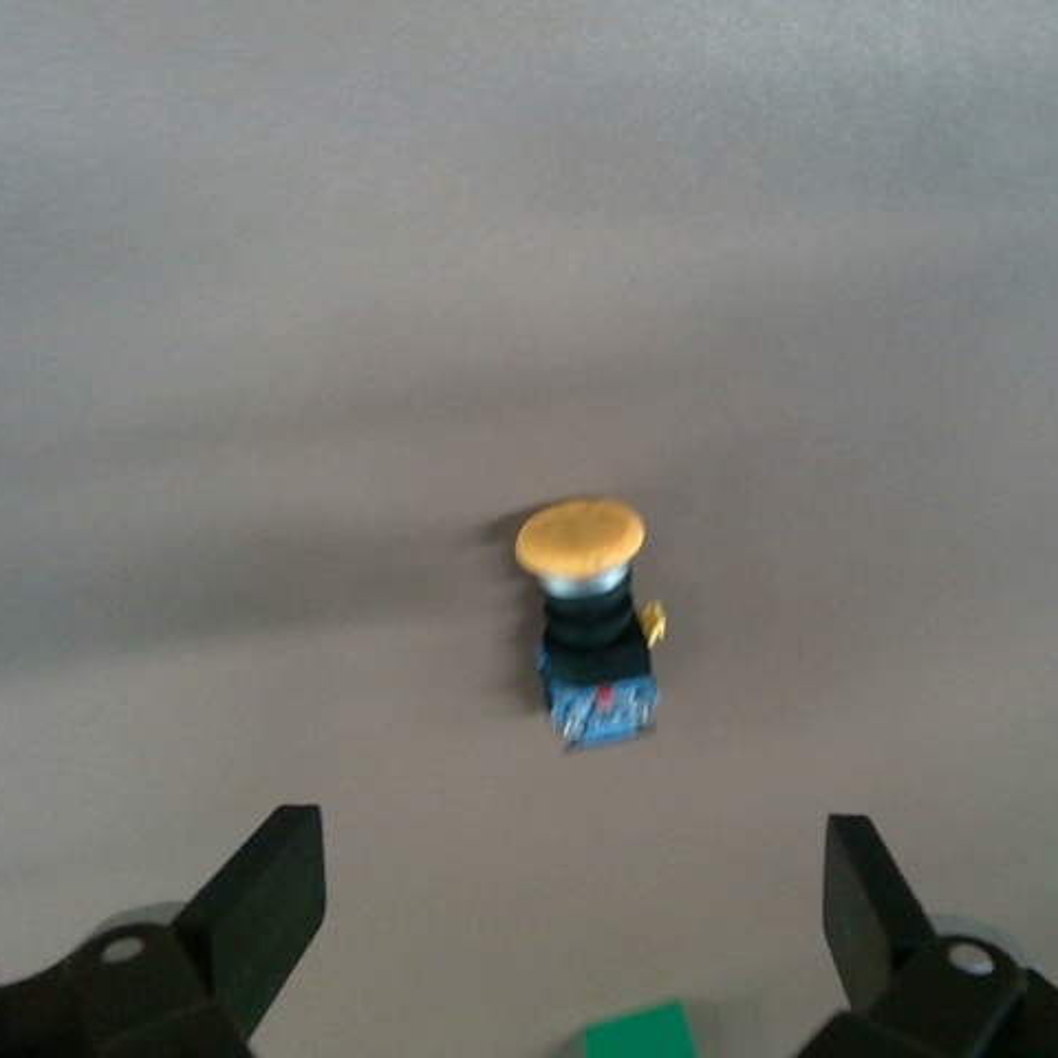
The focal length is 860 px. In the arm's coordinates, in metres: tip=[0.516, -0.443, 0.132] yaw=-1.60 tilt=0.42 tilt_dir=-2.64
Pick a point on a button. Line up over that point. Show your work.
Button: pixel (587, 627)
Going straight down, the gripper lands at: (507, 565)
Error right in the picture ≈ 0.021 m
Error up in the picture ≈ -0.010 m
Picture right, in the arm's axes = (cos(yaw), sin(yaw)) = (cos(-1.60), sin(-1.60)) = (-0.029, -1.000)
Picture up, in the arm's axes = (-sin(yaw), cos(yaw)) = (1.000, -0.029)
Move = error right * picture right + error up * picture up = 0.021 * (-0.029, -1.000) + (-0.010) * (1.000, -0.029) = (-0.011, -0.021) m
Target = tip + move = (0.516, -0.443) + (-0.011, -0.021) = (0.505, -0.464) m
Length of the move = sqrt((-0.011)^2 + (-0.021)^2) = 0.024 m
Lined up before the move (within 0.02 m)? 0.024 >= 0.02, so no
